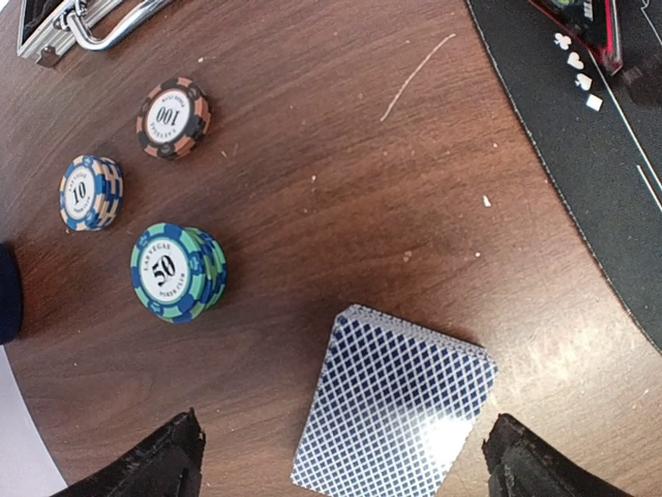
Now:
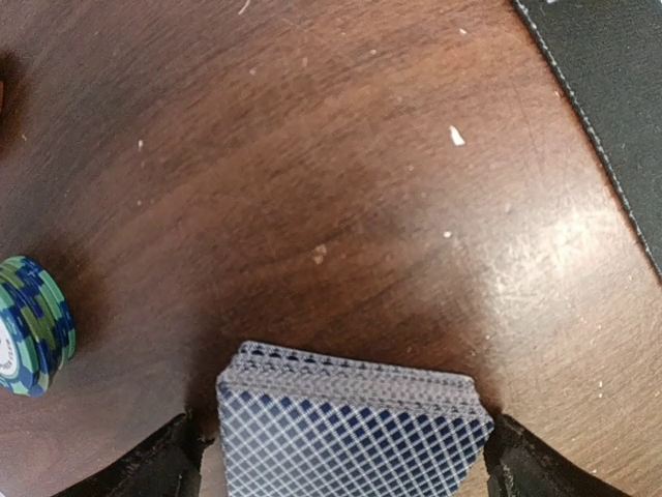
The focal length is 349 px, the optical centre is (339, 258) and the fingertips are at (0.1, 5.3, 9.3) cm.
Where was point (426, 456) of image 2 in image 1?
[454, 388]
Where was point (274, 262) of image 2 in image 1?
[381, 257]
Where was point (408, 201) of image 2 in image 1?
[458, 233]
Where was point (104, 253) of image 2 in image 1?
[271, 237]
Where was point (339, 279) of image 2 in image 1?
[415, 272]
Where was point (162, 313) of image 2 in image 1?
[301, 280]
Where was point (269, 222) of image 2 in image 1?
[382, 234]
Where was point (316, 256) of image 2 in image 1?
[405, 257]
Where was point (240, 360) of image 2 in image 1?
[352, 309]
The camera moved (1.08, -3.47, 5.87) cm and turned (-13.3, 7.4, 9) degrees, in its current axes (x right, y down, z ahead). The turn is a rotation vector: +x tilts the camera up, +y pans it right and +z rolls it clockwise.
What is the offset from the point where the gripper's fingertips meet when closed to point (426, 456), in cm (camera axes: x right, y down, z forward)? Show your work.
Same point in image 1: (454, 388)
Lens distortion: noticeable, but triangulation still works here
Without the rotation = (454, 388) rotated by (13.3, -7.4, -9) degrees = (413, 285)
Parallax in y = 285 − 456 = -171 px
Pixels from centre = 285 − 258 = 27 px
Depth = (focal length × move down − pixels from centre × move ahead) / parallax = (349 × (-3.47) − 27 × 5.87) / (-171) = (-1211.03 − 158.49) / (-171) = -1369.52 / (-171) = 8.0 cm
Right of the camera ≈ 2.3 cm
Down from the camera ≈ 5.2 cm
Offset = (right, down, depth) − fingertips = (2.3, 5.2, 8.0) − (0.1, 5.3, 9.3) = (2.2, -0.1, -1.3) cm
Would the fingertips close on that exact spot? maybe
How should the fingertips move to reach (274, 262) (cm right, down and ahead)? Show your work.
Same point in image 1: (381, 257)
Lens distortion: small
Without the rotation = (381, 257) rotated by (13.3, -7.4, -9) degrees = (329, 172)
Parallax in y = 172 − 262 = -90 px
Pixels from centre = 172 − 258 = -86 px
Depth = (focal length × move down − pixels from centre × move ahead) / parallax = (349 × (-3.47) − (-86) × 5.87) / (-90) = (-1211.03 − (-504.82)) / (-90) = -706.21 / (-90) = 7.8 cm
Right of the camera = (x − centre x) × depth / focal length = (274 − 339) × 7.8 / 349 = -1.5 cm
Down from the camera = (y − centre y) × depth / focal length = (262 − 258) × 7.8 / 349 = 0.1 cm
Offset = (right, down, depth) − fingertips = (-1.5, 0.1, 7.8) − (0.1, 5.3, 9.3) = (-1.6, -5.2, -1.5) cm
Would the fingertips close on that exact spot? no
